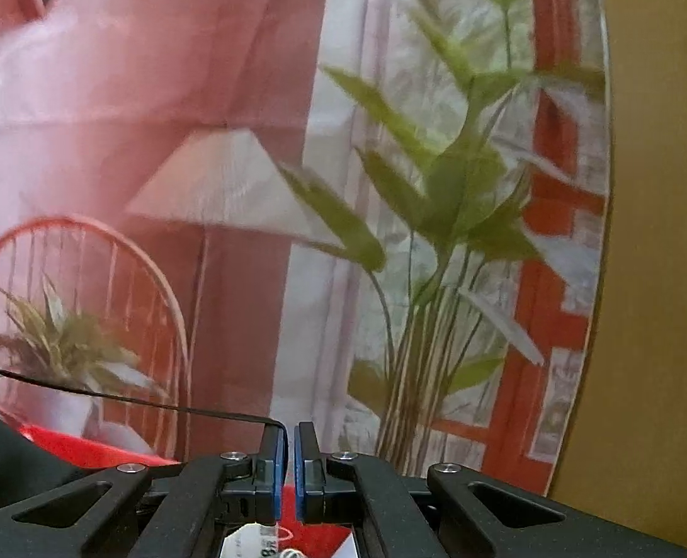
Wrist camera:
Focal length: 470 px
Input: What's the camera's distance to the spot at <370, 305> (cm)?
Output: 57 cm
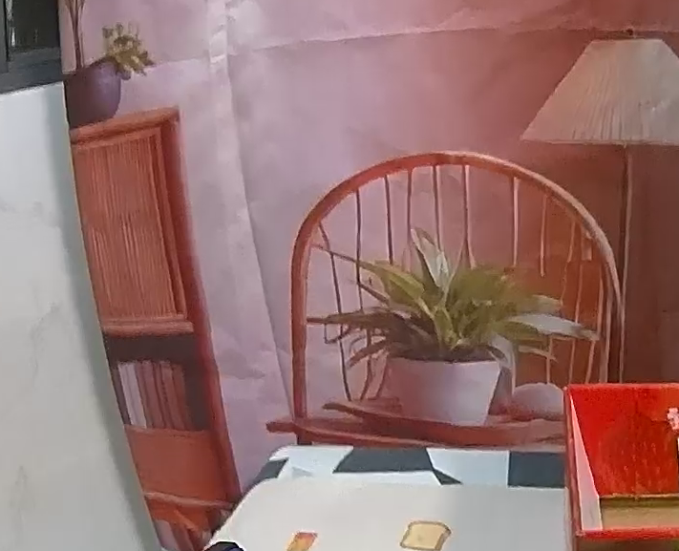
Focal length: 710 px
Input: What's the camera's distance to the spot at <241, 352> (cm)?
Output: 100 cm
